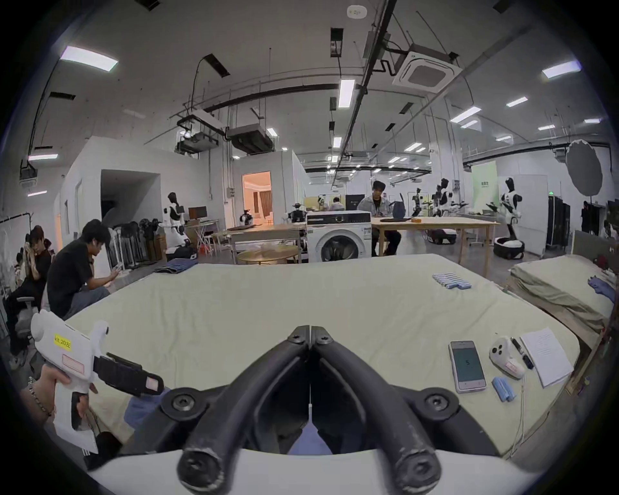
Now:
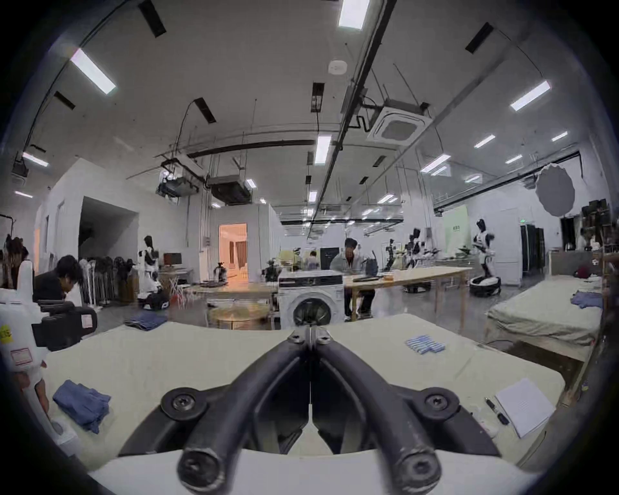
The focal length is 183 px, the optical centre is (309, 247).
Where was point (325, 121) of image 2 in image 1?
[347, 65]
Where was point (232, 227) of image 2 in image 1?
[256, 176]
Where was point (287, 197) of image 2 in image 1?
[310, 144]
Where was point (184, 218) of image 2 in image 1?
[206, 172]
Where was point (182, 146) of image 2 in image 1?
[197, 103]
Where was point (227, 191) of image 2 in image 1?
[248, 141]
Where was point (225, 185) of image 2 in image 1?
[245, 135]
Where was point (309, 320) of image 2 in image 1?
[336, 259]
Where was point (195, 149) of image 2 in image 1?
[211, 103]
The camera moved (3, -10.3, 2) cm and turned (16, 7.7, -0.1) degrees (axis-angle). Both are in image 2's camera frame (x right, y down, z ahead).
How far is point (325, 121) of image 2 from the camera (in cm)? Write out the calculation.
In image 1: (347, 65)
Lens distortion: too large to triangulate
Estimated depth ≈ 497.7 cm
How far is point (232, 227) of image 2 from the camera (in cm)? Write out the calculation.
In image 1: (256, 176)
Lens distortion: small
With the camera's turn undone = (256, 176) rotated by (-16, -7.7, 0.1) degrees = (233, 228)
Parallax in x = 233 - 232 = 1 px, too small to triangulate
Estimated depth ≈ 658.1 cm
